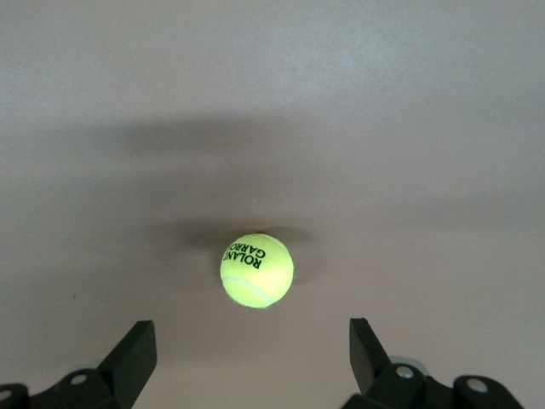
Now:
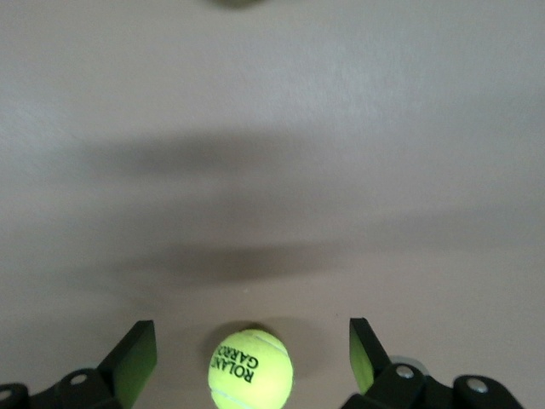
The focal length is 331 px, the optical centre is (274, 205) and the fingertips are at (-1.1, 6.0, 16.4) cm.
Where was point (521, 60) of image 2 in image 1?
out of view
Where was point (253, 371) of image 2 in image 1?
[261, 260]
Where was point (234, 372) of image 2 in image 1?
[244, 260]
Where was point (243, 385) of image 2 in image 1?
[252, 270]
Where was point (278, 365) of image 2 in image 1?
[282, 258]
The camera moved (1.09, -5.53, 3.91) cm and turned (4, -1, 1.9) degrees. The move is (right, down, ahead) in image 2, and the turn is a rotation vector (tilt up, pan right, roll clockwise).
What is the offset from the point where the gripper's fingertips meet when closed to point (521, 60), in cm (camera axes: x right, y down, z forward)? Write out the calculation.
Match in image 1: out of view, so can't triangulate
Depth ≈ 23.7 cm
Right of the camera ≈ 17.9 cm
Down from the camera ≈ -10.5 cm
Offset = (right, down, depth) − fingertips = (17.9, -10.5, 23.7) − (-1.1, 6.0, 16.4) = (19.0, -16.5, 7.3) cm
Between the fingers? no
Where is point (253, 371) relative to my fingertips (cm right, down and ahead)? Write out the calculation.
Match in image 1: (261, 260)
Lens distortion: small
With the camera's turn undone = (261, 260) rotated by (-4, 1, -1.9) degrees = (269, 284)
Disparity in y = 284 − 371 = -87 px
Pixels from centre = 284 − 205 = 79 px
Depth = (focal length × move down − pixels from centre × move ahead) ÷ disparity = (331 × (-5.53) − 79 × 3.91) ÷ (-87) = (-1830.43 − 308.89) ÷ (-87) = -2139.32 ÷ (-87) = 24.6 cm
Right of the camera = (x − centre x) × depth ÷ focal length = (253 − 274) × 24.6 ÷ 331 = -1.6 cm
Down from the camera = (y − centre y) × depth ÷ focal length = (371 − 205) × 24.6 ÷ 331 = 12.3 cm
Offset = (right, down, depth) − fingertips = (-1.6, 12.3, 24.6) − (-1.1, 6.0, 16.4) = (-0.5, 6.3, 8.2) cm
Between the fingers? no
